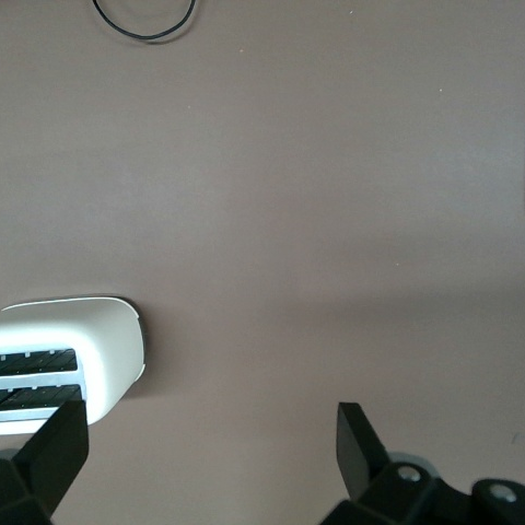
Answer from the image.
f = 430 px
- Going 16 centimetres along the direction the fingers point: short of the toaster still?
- Yes.
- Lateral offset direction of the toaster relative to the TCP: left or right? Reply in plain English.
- My answer: left.
